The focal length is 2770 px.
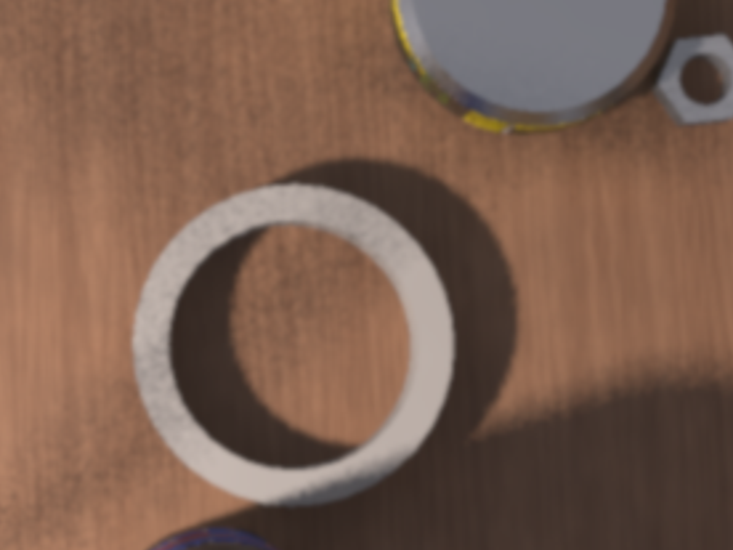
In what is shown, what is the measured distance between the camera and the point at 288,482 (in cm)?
83.8

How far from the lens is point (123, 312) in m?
0.860

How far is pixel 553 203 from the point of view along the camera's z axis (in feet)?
2.863

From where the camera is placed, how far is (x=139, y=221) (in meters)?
0.862
